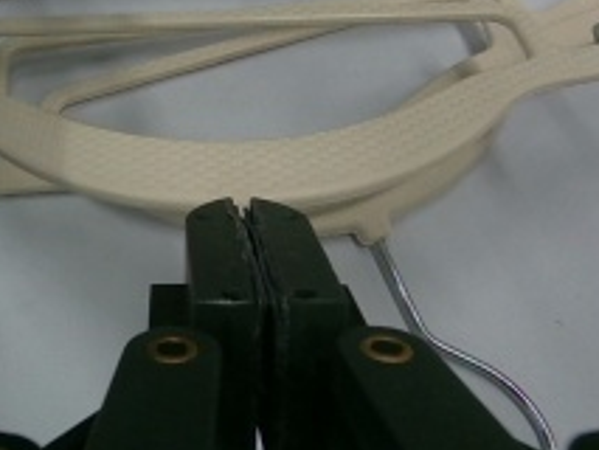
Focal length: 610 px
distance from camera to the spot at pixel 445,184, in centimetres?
17.6 centimetres
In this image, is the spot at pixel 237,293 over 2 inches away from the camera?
yep
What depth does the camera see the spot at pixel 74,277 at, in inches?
6.0 inches
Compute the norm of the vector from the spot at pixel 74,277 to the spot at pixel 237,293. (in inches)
3.5 inches
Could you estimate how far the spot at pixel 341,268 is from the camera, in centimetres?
16.2 centimetres
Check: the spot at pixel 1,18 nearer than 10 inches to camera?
yep
